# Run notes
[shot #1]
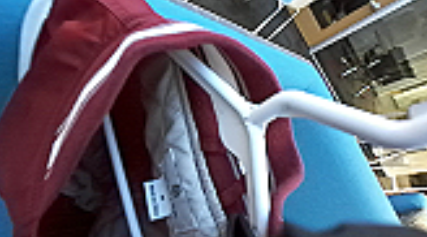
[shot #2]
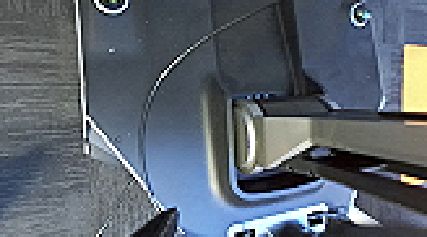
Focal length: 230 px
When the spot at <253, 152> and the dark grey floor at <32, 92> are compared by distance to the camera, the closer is the spot at <253, 152>.
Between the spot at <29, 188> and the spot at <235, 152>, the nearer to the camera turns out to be the spot at <235, 152>.
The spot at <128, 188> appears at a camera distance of 65.6 cm.
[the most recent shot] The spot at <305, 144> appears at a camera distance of 28.9 cm.
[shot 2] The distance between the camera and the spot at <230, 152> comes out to 39.3 cm.
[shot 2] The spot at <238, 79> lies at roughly 47.5 cm from the camera.
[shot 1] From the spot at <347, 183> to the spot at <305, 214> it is 16.9 cm.
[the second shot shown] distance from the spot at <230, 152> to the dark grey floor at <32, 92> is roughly 53.2 cm
